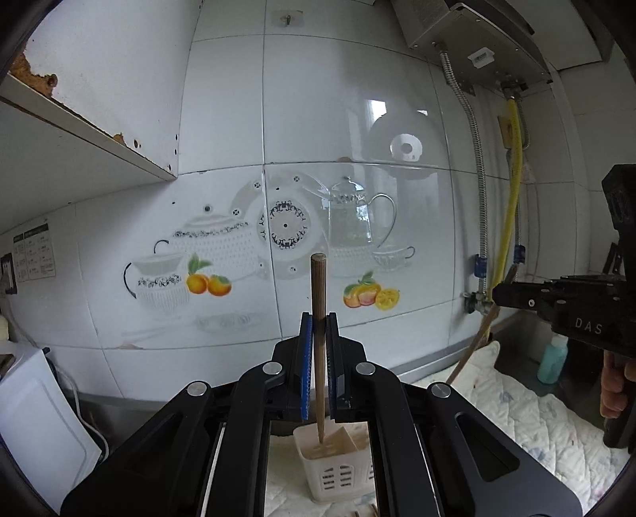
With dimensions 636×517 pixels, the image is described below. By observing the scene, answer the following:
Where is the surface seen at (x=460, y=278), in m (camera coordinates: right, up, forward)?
(0.277, -0.043, 0.429)

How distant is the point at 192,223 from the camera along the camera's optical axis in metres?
0.30

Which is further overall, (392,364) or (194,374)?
(392,364)

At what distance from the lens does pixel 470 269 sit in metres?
0.43

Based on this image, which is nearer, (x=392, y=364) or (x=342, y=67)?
(x=342, y=67)

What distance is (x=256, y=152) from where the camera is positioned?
1.011 ft

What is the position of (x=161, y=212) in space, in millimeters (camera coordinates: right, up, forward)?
(-220, 61, 283)

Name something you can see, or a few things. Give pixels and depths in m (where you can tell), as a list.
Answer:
- cutting board [40, 422]
- white quilted cloth [537, 418]
- white slotted utensil holder [338, 473]
- tiled wall [358, 119]: 0.338 m
- round wooden chopstick [319, 294]

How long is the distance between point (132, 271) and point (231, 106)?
0.911ft

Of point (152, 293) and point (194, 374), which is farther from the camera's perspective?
point (194, 374)

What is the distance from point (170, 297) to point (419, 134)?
18.91 inches

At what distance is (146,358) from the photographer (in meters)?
0.30

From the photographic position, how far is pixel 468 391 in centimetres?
41.5

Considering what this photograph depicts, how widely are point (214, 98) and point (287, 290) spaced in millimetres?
307

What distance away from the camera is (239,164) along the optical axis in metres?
0.30

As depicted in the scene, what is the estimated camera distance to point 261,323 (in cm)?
34.0

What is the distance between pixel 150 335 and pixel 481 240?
0.59 m

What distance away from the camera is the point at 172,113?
0.775 ft
